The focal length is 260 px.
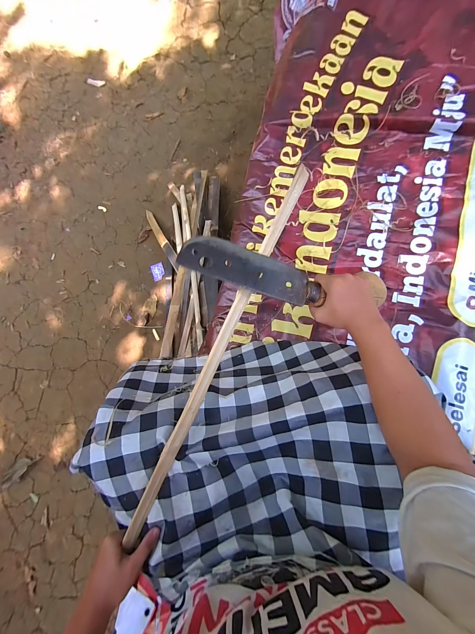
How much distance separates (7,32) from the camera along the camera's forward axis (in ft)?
4.92

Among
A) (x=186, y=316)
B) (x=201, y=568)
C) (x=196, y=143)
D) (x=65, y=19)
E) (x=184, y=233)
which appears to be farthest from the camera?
(x=65, y=19)

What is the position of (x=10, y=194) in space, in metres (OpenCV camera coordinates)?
(-1.210, -0.652, 1.360)

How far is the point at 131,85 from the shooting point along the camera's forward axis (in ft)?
4.33

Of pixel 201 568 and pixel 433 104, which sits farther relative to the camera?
pixel 433 104

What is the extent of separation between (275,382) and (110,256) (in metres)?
1.11

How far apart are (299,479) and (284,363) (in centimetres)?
21.4

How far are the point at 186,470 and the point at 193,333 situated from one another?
56.3cm

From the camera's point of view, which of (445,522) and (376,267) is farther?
(376,267)

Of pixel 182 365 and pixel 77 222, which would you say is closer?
pixel 182 365

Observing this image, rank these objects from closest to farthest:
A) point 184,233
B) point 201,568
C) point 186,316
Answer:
point 201,568
point 186,316
point 184,233

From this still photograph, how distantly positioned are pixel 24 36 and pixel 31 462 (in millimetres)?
2318

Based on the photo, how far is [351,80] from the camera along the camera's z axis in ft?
2.21

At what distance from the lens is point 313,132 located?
0.67 m

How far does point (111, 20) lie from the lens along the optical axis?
1.39m

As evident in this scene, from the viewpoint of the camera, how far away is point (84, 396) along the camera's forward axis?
3.916ft

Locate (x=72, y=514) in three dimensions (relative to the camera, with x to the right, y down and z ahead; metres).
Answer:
(-0.719, 0.856, 1.108)

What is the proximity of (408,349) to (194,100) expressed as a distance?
4.796ft

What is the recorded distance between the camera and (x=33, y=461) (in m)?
1.19

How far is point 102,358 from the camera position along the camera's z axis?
119.7 centimetres

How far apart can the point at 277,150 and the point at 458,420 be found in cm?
76.4

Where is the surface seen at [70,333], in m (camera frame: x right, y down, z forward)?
(-0.817, 0.079, 1.246)

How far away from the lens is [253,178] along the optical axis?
2.307 feet
